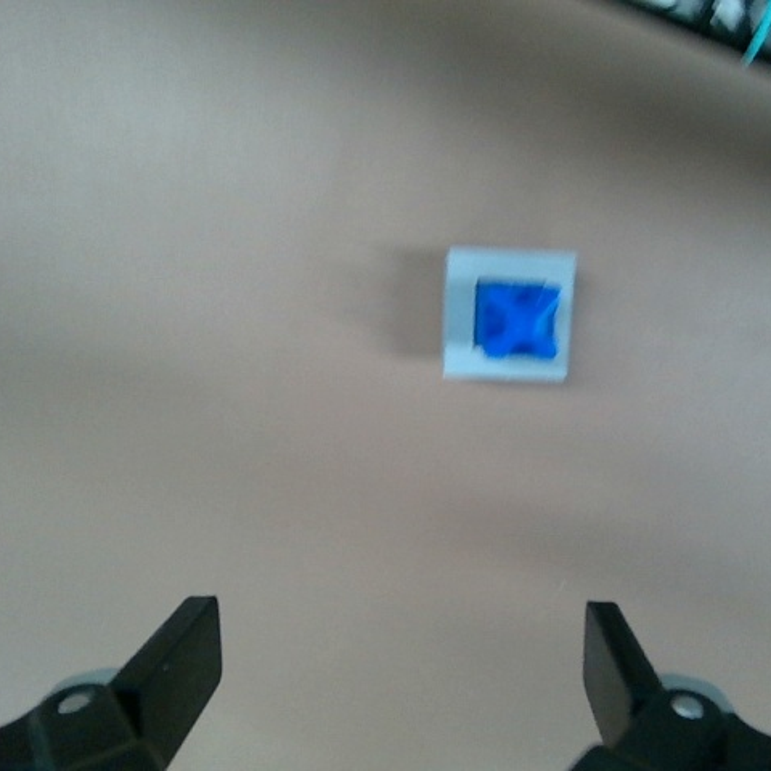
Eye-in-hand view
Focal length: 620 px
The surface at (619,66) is 0.0 inches above the work surface.
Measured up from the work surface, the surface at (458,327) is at 2.9 inches.
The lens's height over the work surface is 20.8 inches.
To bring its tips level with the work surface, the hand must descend 15.1 inches.
